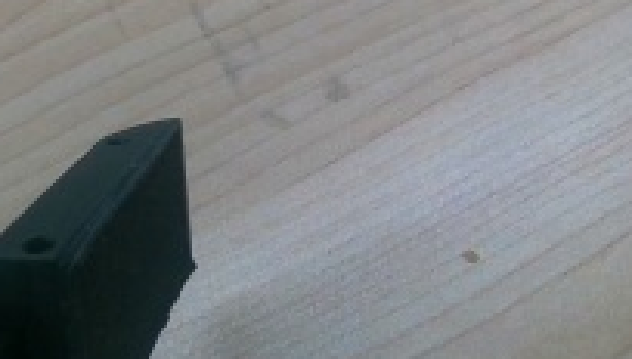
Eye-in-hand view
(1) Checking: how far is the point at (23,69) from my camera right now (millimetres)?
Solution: approximately 158 millimetres
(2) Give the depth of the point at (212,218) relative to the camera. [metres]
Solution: approximately 0.144 metres
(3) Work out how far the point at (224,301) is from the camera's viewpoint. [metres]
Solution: approximately 0.136 metres
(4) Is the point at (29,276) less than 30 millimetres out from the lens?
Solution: no
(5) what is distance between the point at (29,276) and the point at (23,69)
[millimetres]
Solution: approximately 106 millimetres
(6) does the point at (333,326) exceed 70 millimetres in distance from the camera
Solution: yes
